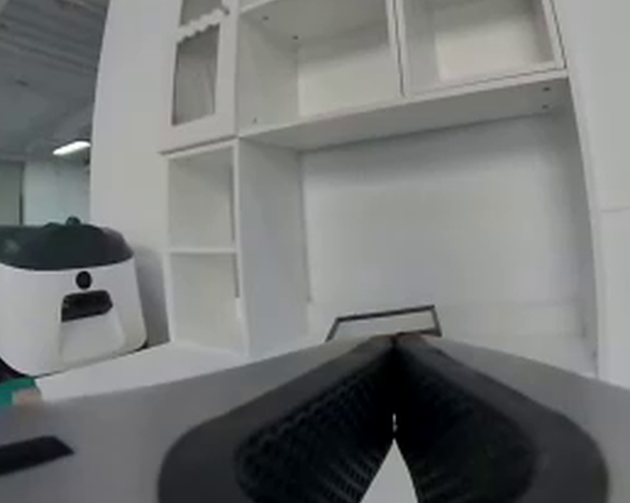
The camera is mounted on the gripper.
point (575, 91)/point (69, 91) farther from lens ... point (69, 91)
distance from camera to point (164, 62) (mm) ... 930
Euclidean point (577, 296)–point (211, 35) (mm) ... 1045
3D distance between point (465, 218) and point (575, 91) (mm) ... 387
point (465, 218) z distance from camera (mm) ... 775
